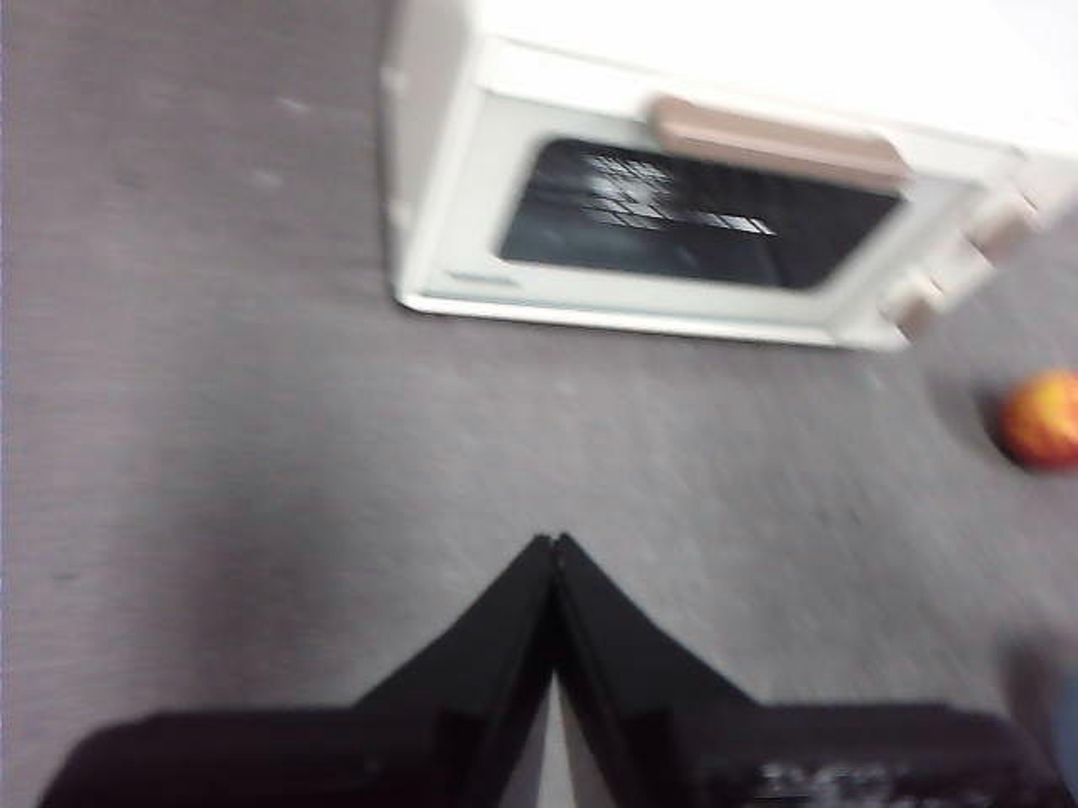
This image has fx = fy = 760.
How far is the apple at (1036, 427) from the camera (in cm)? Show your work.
Physical span ≈ 7.0 cm
Opposite edges: (1036, 374), (1036, 468)
Apparent span = 468 - 374 = 94 px
Depth = focal length × physical span / apparent span = 760 × 7.0 / 94 = 56.6 cm
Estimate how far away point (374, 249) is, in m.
0.492
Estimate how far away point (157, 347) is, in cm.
40.6
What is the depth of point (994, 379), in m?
0.628
